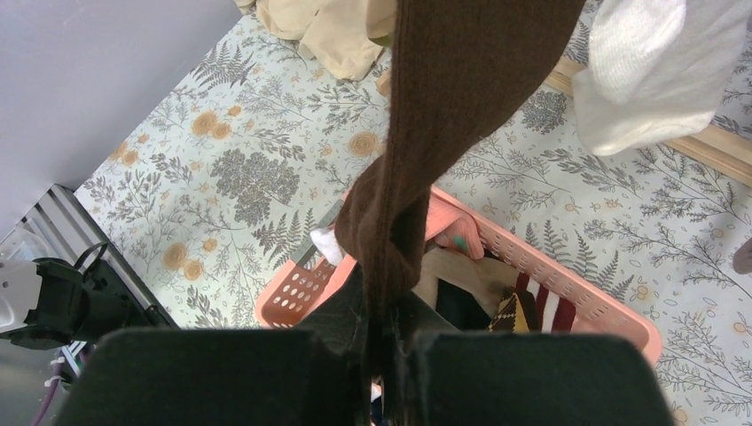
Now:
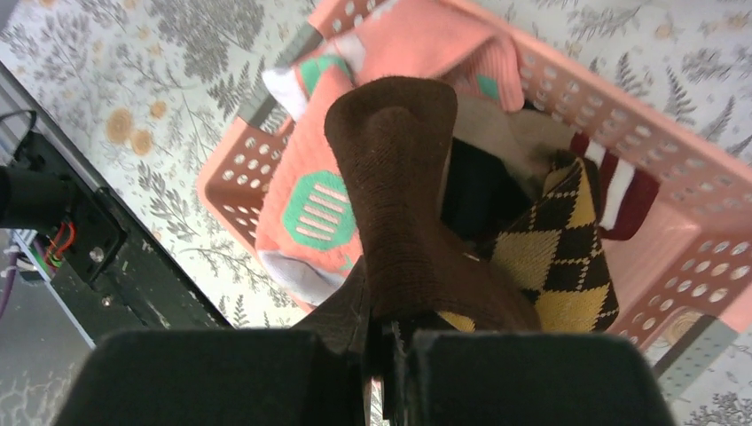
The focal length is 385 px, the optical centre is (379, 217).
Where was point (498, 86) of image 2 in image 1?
[466, 243]
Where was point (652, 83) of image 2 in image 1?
[567, 240]
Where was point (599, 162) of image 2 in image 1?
[535, 294]
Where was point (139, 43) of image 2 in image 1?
[200, 195]
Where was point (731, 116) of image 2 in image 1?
[617, 263]
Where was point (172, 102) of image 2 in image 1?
[222, 240]
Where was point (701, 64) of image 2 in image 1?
[594, 229]
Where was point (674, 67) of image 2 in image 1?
[579, 230]
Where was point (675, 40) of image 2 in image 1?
[577, 213]
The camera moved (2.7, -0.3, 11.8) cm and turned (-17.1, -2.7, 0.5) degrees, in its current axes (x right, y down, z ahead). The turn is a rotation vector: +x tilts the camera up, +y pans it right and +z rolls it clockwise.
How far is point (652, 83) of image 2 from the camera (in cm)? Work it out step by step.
In image 1: (567, 240)
Lens distortion: small
Corrected for the turn = (567, 240) rotated by (17.1, 2.7, -0.5) degrees = (596, 121)
Disparity in x = 596 − 652 = -56 px
Pixels from centre = 596 − 379 = 217 px
Depth = (focal length × move right − pixels from centre × move ahead) ÷ disparity = (385 × 2.7 − 217 × 11.8) ÷ (-56) = (1039.5 − 2560.6) ÷ (-56) = -1521.1 ÷ (-56) = 27.2 cm
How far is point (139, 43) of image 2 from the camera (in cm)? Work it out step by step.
In image 1: (200, 195)
Lens distortion: small
Corrected for the turn = (200, 195) rotated by (17.1, 2.7, -0.5) degrees = (211, 77)
Disparity in x = 211 − 139 = 72 px
Pixels from centre = 211 − 379 = -168 px
Depth = (focal length × move right − pixels from centre × move ahead) ÷ disparity = (385 × 2.7 − (-168) × 11.8) ÷ 72 = (1039.5 − (-1982.4)) ÷ 72 = 3021.9 ÷ 72 = 42.0 cm
